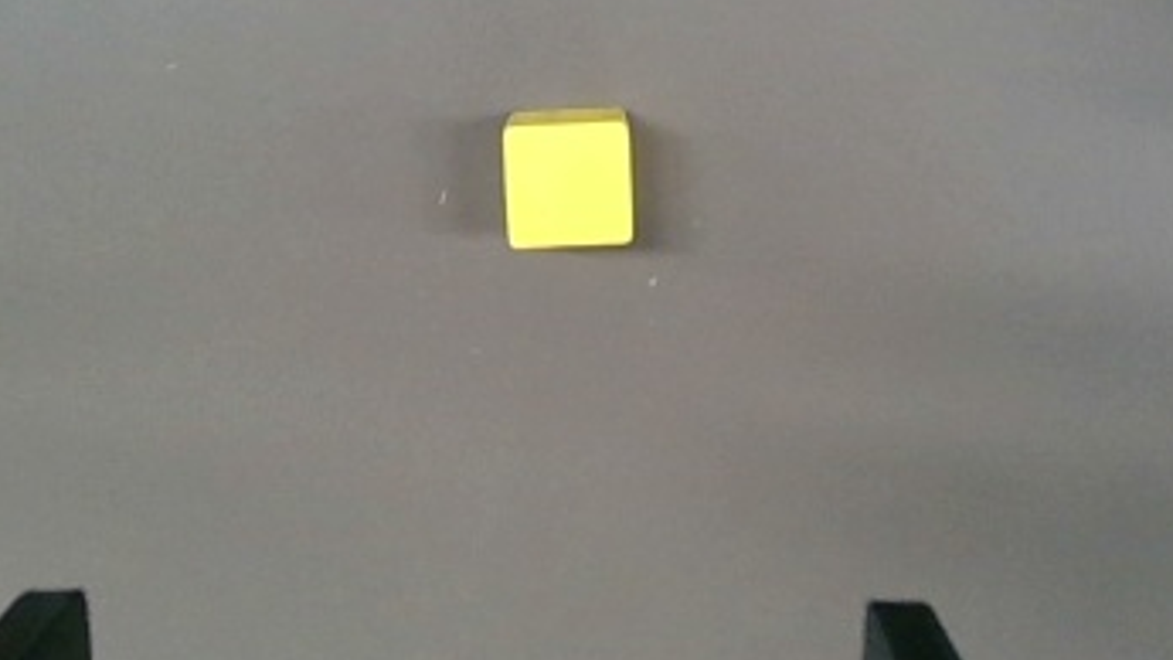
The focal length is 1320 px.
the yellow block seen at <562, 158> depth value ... 52.1 cm
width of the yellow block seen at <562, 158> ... 5.0 cm
